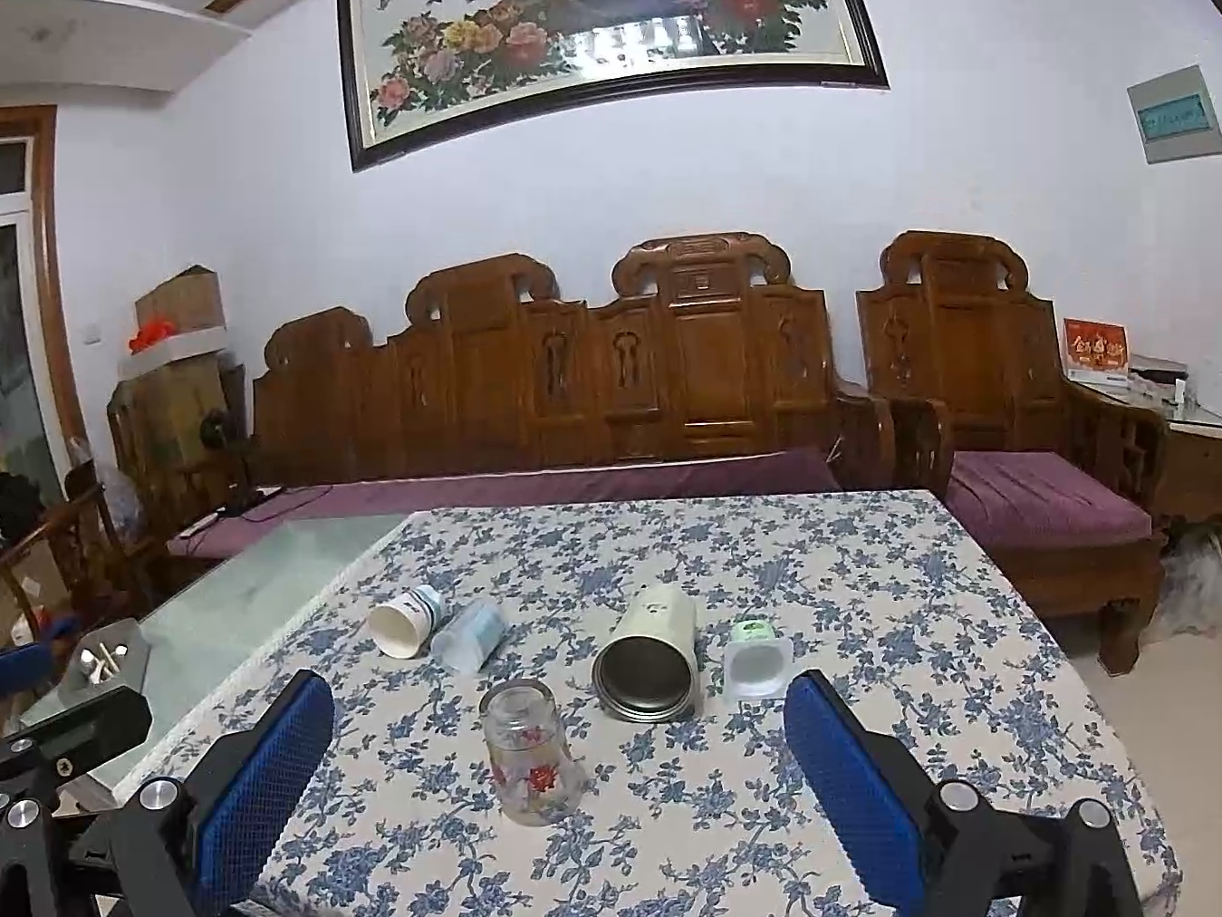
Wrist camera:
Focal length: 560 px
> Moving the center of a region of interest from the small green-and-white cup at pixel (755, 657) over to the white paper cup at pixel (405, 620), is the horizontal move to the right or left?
Left
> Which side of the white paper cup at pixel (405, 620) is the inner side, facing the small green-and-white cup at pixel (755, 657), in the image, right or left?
Right
